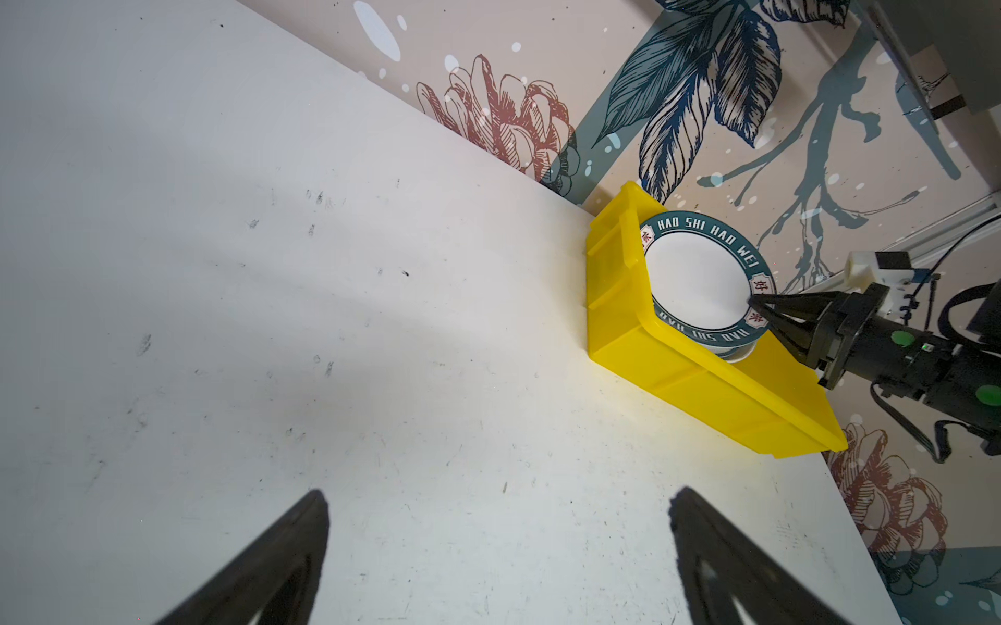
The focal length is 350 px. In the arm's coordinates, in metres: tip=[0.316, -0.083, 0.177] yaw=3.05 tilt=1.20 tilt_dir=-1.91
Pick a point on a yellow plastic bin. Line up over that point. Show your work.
Yellow plastic bin: pixel (704, 389)
Where the gripper would land: (343, 560)
Error right in the picture: about 0.348 m
Error up in the picture: about 0.158 m
Picture right, in the arm's axes = (cos(yaw), sin(yaw)) = (cos(3.05), sin(3.05)) = (-0.996, 0.091)
Picture up, in the arm's axes = (-sin(yaw), cos(yaw)) = (-0.091, -0.996)
Move = error right * picture right + error up * picture up = 0.348 * (-0.996, 0.091) + 0.158 * (-0.091, -0.996) = (-0.361, -0.126) m
New position = tip + move = (0.316, -0.083) + (-0.361, -0.126) = (-0.045, -0.209) m
Length of the move = sqrt((-0.361)^2 + (-0.126)^2) = 0.382 m
Lined up to begin with (within 0.02 m)? 0.382 >= 0.02, so no
